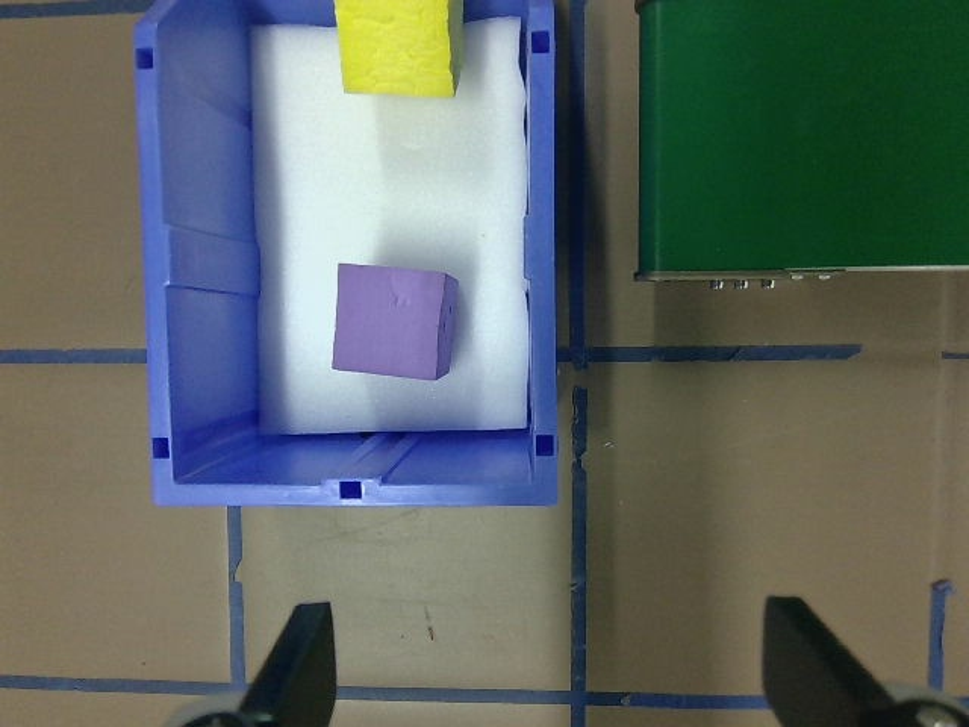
From the image, the width of the purple block at (394,320) is estimated at 6.9cm.
The depth of the yellow block at (397,49) is 37.3cm.
Seen from the camera, the purple block at (394,320) lies at a depth of 39.1cm.
